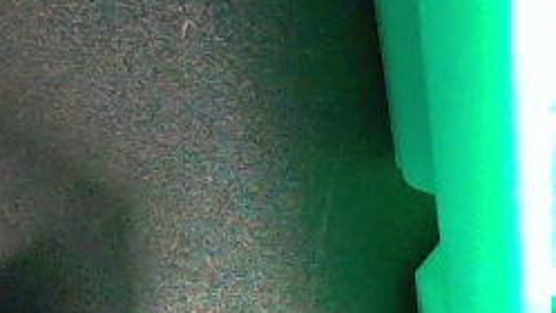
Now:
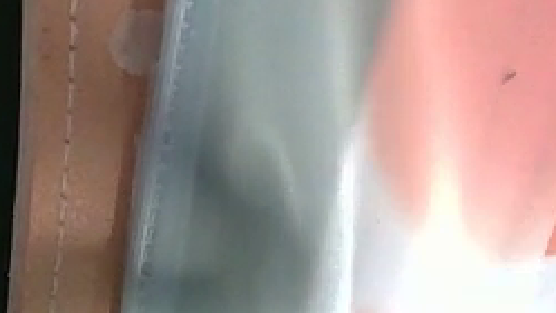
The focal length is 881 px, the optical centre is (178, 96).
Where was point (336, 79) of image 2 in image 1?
out of view
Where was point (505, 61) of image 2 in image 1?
out of view
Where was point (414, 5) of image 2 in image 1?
out of view
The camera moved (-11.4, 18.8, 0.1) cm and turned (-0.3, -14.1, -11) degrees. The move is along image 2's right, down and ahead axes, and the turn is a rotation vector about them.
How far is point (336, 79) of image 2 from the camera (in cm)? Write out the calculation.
Match in image 1: out of view, so can't triangulate
Estimated depth ≈ 8.8 cm
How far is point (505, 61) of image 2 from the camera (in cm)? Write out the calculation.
Match in image 1: out of view, so can't triangulate
Estimated depth ≈ 9.5 cm
